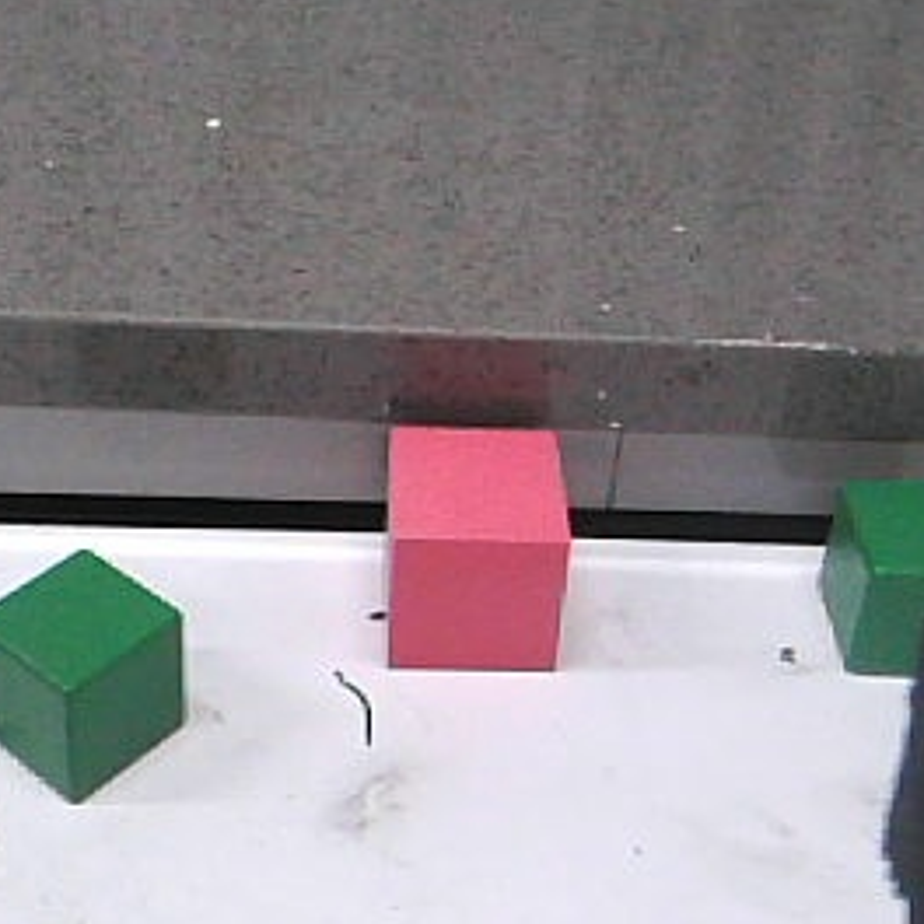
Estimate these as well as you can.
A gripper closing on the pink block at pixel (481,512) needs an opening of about 2.3 inches.
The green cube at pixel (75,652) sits 20.8 inches from the camera.
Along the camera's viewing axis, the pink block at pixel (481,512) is 22.6 inches out.
